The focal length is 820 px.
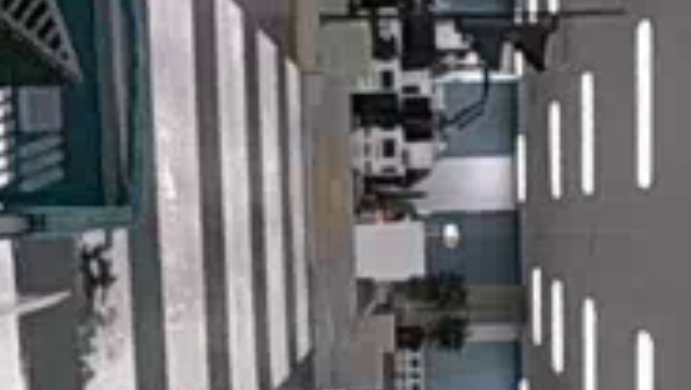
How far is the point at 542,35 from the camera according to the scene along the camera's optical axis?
6407 mm

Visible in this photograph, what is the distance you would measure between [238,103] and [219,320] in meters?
1.222

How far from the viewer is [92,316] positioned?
98.07 inches

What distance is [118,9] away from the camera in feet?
1.492

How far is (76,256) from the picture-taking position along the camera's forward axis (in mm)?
2407

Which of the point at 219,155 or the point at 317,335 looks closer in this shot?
the point at 219,155

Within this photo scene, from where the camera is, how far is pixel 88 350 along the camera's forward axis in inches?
96.64

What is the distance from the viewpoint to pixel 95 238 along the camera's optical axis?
255.0 centimetres

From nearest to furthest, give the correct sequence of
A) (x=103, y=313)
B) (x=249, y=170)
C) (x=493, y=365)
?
(x=103, y=313) < (x=249, y=170) < (x=493, y=365)

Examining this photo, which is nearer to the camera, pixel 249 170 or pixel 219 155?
pixel 219 155

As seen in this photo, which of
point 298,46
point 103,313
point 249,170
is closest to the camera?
point 103,313

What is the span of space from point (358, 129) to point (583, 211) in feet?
8.624

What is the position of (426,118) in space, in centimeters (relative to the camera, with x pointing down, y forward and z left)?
(-88.5, 977.1, -95.5)

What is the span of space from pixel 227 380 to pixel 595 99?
5345mm

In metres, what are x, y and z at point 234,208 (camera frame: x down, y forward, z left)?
(0.078, 4.275, 0.574)

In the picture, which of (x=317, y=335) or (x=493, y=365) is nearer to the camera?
(x=317, y=335)

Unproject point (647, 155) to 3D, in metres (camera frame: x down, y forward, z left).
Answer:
(-0.292, 6.219, -2.303)

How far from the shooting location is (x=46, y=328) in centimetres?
220.2

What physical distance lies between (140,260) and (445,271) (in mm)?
10023

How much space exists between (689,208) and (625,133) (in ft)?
6.343

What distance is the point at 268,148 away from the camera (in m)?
5.196

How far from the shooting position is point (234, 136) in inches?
171.26

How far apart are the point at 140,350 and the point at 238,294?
4.550 feet
